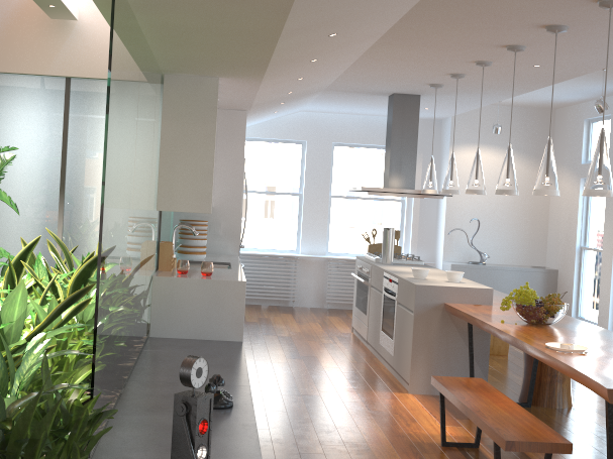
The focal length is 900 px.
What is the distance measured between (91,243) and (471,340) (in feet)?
9.84

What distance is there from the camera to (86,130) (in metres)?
6.96

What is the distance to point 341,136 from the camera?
1161 cm

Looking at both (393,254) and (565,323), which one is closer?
(565,323)

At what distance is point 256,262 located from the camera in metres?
11.6

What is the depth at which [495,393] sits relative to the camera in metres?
5.20

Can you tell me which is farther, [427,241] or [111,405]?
[427,241]

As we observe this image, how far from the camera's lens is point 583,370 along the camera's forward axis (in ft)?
14.2

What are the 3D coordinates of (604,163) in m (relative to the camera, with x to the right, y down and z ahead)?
(1.49, -0.33, 4.56)

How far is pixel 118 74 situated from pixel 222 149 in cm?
519

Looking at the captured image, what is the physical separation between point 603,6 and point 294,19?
160 cm

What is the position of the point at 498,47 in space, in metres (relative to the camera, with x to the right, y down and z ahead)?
(1.29, -1.23, 6.09)

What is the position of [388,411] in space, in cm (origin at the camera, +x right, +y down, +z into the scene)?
(56, 125, 625)

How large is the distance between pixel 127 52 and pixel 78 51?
10.0ft

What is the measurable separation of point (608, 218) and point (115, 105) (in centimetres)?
722

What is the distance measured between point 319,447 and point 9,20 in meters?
4.03

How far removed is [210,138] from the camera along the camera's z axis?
639cm

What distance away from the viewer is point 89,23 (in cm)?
684

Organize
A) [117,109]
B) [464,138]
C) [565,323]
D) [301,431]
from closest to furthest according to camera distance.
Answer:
[117,109]
[301,431]
[565,323]
[464,138]

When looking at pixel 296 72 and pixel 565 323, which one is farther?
pixel 296 72

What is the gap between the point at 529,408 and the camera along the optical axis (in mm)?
6656

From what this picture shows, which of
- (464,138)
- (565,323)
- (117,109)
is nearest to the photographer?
(117,109)

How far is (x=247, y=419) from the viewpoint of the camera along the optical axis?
4298mm
